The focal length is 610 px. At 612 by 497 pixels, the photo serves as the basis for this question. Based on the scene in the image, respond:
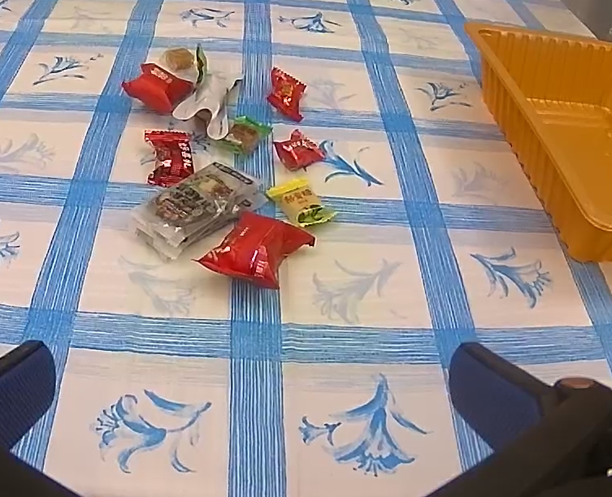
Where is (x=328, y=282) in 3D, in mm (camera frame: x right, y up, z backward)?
(14, -20, -368)

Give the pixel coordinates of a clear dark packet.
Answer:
(193, 210)

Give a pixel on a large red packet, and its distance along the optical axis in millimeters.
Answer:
(258,247), 341 millimeters

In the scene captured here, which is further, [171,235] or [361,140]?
[361,140]

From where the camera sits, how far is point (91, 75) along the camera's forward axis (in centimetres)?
48.9

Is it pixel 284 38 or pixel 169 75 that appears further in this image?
pixel 284 38

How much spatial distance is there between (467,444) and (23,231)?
0.293 m

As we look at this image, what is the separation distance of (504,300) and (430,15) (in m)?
0.414

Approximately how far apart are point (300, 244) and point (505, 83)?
0.707ft

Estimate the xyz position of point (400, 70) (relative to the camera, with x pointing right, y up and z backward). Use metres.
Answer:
(0.092, 0.169, -0.560)

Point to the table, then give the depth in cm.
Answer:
[10, 157], 40.3 cm

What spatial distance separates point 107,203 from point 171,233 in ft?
0.210

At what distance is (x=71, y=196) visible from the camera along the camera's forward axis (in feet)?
1.264

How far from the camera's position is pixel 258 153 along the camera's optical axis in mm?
443

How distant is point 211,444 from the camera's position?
284mm

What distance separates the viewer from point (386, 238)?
40.1 centimetres

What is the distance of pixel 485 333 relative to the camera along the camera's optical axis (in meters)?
0.354

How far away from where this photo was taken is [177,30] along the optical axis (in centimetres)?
55.5

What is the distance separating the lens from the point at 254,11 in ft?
1.966

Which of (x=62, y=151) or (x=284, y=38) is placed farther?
(x=284, y=38)
